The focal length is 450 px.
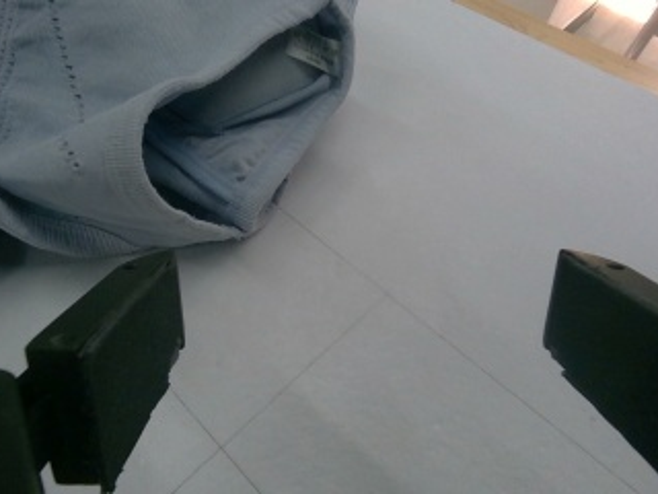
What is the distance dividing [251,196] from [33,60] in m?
0.103

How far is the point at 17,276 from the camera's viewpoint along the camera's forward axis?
18.6cm

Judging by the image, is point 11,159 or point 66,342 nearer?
point 66,342

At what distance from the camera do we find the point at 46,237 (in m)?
0.175

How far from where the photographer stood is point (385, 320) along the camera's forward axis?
0.194 meters

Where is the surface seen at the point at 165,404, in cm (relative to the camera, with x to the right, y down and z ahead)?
(-5.9, 5.7, 16.1)

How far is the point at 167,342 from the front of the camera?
0.303 feet

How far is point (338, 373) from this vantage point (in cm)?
17.6

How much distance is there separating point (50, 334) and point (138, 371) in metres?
0.018

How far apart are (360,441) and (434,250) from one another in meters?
0.101

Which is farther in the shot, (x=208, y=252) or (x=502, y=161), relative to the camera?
(x=502, y=161)

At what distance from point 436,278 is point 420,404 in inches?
2.44

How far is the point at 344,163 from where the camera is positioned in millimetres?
254

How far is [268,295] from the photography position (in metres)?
0.195

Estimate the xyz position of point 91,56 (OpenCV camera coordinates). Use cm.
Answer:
(-9.5, -7.6, 17.6)

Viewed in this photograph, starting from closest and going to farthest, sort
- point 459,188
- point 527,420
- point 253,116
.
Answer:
point 527,420 < point 253,116 < point 459,188

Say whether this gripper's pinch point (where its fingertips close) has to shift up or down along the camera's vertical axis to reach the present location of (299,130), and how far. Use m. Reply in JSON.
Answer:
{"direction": "up", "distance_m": 0.058}

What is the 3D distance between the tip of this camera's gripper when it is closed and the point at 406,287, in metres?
0.099

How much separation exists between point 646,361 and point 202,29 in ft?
0.587

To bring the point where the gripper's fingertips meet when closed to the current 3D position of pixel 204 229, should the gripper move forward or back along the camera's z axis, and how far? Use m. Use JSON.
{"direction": "forward", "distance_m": 0.059}

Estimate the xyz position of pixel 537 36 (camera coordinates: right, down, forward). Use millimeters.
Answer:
(205, -207, 438)

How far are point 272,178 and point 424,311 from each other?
0.290 feet

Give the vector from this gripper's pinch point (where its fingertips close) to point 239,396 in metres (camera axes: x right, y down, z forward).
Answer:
(-0.040, 0.049, 0.054)

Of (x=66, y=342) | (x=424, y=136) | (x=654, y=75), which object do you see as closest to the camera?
(x=66, y=342)

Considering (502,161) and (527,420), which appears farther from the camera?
(502,161)

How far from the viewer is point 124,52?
17.4 cm

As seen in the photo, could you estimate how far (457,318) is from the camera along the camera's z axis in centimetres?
19.9
